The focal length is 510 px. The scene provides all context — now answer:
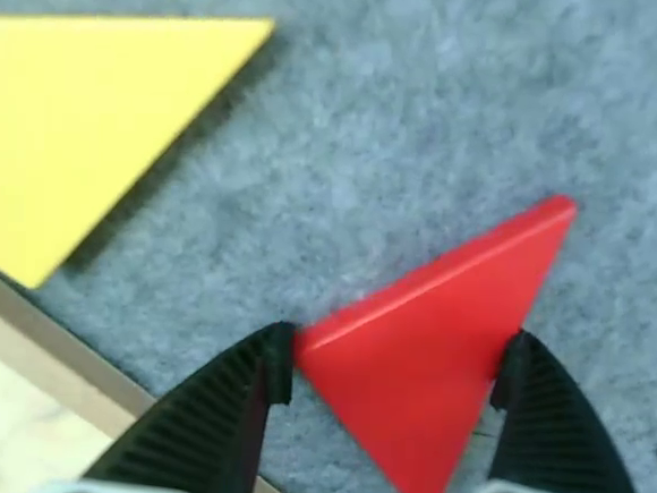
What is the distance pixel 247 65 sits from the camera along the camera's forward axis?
0.303 ft

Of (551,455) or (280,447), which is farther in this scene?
(280,447)

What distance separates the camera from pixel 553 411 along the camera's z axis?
0.092 m

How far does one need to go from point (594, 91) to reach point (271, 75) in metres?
0.062

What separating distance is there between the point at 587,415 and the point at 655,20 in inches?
2.86

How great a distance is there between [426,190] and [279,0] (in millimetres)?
46

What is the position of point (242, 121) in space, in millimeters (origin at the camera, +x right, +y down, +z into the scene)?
(-16, -24, 97)

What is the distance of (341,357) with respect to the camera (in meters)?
0.111

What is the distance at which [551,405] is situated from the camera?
0.306 feet

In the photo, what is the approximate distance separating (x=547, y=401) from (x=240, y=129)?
0.251 ft

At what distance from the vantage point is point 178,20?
0.081m

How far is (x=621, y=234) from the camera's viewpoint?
114mm

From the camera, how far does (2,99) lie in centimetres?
8.4

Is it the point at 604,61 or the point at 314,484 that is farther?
the point at 314,484

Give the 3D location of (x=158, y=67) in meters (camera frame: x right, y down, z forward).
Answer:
(-0.028, -0.029, 0.083)

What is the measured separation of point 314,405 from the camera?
131mm

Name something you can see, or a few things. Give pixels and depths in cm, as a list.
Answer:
- red triangle (429, 343): 11.1 cm

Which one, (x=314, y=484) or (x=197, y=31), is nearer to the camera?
(x=197, y=31)
